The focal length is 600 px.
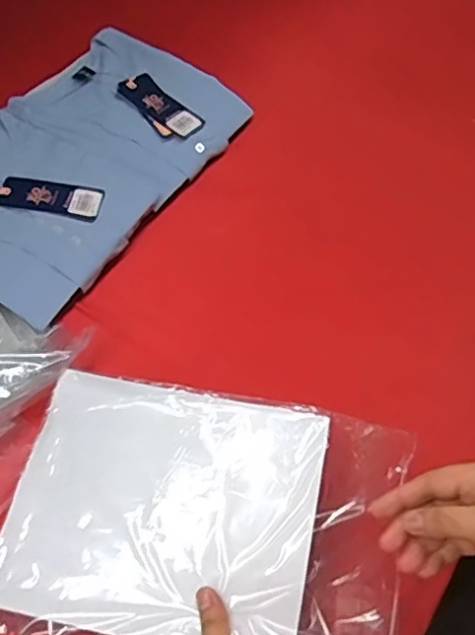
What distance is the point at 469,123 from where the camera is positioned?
0.834m

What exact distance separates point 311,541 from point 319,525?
17 millimetres

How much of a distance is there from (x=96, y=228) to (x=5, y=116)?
0.217 m

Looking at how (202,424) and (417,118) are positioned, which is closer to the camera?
(202,424)

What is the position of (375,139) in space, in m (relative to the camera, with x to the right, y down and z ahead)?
(0.174, -0.223, 0.764)

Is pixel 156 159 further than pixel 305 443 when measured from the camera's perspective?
Yes

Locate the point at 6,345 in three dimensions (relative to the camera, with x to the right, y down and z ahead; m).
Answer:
(-0.237, 0.029, 0.613)

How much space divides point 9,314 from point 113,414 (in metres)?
0.188

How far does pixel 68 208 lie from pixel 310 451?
39.1cm

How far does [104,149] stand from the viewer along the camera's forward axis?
74.0 centimetres

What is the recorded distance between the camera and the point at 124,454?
527mm

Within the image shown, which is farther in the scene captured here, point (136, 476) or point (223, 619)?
point (136, 476)

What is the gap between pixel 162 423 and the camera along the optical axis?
536mm

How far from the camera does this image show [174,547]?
48.7 cm

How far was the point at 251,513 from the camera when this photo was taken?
1.607 feet

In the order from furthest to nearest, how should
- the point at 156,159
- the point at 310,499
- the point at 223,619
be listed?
1. the point at 156,159
2. the point at 310,499
3. the point at 223,619

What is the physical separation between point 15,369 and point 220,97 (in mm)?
442

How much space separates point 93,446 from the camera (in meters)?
0.532

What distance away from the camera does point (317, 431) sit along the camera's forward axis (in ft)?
1.698

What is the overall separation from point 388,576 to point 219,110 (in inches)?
22.64

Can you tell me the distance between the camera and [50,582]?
0.479 metres

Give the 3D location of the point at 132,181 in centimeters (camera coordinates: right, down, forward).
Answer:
(-12.5, -16.1, 71.7)

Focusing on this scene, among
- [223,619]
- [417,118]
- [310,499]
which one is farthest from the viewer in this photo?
[417,118]
